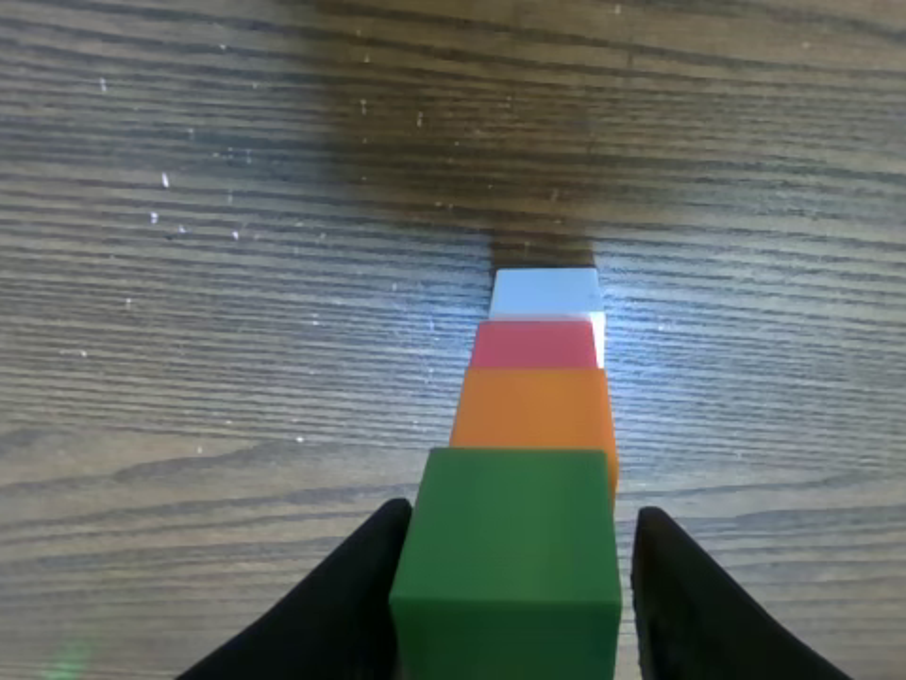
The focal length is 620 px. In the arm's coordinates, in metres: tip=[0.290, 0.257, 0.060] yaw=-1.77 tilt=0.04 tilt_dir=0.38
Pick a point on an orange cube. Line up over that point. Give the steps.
Orange cube: at (535, 408)
Spot straight below the gripper: (535, 335)
Error right in the image ≈ 0.002 m
Error up in the image ≈ 0.016 m, ignoring height (the point only appears below the landing spot because of the viewpoint)
Image right, in the arm's axes = (cos(yaw), sin(yaw)) = (cos(-1.77), sin(-1.77)) = (-0.198, -0.980)
Image up, in the arm's axes = (-sin(yaw), cos(yaw)) = (0.980, -0.198)
Move = error right · image right + error up · image up = 0.002 · (-0.198, -0.980) + 0.016 · (0.980, -0.198) = (0.015, -0.005) m
New position = tip + move = (0.290, 0.257) + (0.015, -0.005) = (0.305, 0.252) m
Distance to move = √(0.015² + (-0.005)²) = 0.016 m
Lined up to begin with (within 0.02 m)? 0.016 < 0.02, so yes
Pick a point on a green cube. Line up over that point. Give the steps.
Green cube: at (508, 548)
Spot straight below the gripper: (535, 335)
Error right in the image ≈ -0.001 m
Error up in the image ≈ 0.016 m, ignoring height (the point only appears below the landing spot because of the viewpoint)
Image right, in the arm's axes = (cos(yaw), sin(yaw)) = (cos(-1.77), sin(-1.77)) = (-0.198, -0.980)
Image up, in the arm's axes = (-sin(yaw), cos(yaw)) = (0.980, -0.198)
Move = error right · image right + error up · image up = -0.001 · (-0.198, -0.980) + 0.016 · (0.980, -0.198) = (0.016, -0.002) m
New position = tip + move = (0.290, 0.257) + (0.016, -0.002) = (0.306, 0.255) m
Distance to move = √(0.016² + (-0.002)²) = 0.016 m
Lined up to begin with (within 0.02 m)? 0.016 < 0.02, so yes
